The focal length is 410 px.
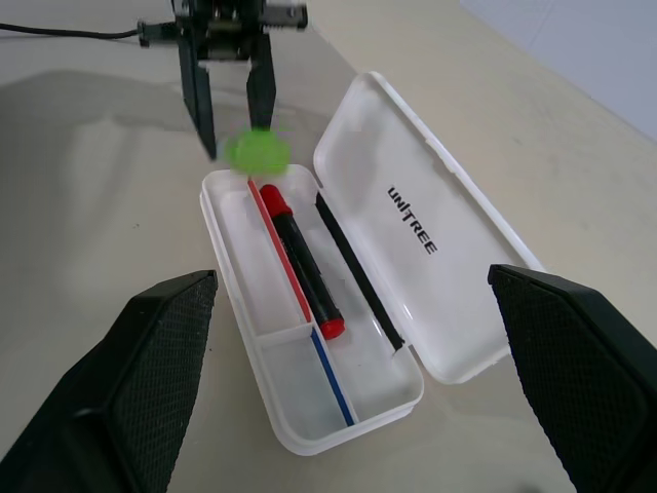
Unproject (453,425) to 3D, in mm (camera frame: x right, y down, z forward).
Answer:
(74, 103, 229)

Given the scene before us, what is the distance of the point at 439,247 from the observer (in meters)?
0.25

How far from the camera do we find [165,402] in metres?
0.07

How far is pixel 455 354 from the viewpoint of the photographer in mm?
250

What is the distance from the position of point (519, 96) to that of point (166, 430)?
67.0 centimetres

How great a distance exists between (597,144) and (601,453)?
618mm

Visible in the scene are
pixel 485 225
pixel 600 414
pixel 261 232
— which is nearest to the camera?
pixel 600 414

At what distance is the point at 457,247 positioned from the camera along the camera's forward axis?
0.24 meters

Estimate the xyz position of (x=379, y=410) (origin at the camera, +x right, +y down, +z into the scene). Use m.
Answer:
(0.031, 0.092, 0.225)

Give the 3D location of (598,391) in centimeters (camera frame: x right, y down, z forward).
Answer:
(4.4, 2.3, 6.4)

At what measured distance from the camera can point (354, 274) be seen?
0.920ft

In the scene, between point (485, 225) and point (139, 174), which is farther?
point (139, 174)

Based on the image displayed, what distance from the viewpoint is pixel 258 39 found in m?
0.26

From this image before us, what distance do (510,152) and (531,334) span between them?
0.45 m

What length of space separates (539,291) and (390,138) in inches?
8.30

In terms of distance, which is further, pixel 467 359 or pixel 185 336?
pixel 467 359

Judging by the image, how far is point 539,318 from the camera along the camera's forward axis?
80mm

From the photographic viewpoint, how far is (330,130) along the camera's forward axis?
32.5 cm

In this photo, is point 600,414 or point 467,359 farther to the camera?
point 467,359

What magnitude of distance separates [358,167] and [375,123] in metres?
0.04

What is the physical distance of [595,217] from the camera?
429mm

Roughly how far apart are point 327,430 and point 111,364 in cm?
17.7

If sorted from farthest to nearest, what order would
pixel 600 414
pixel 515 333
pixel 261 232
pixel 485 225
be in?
1. pixel 261 232
2. pixel 485 225
3. pixel 515 333
4. pixel 600 414
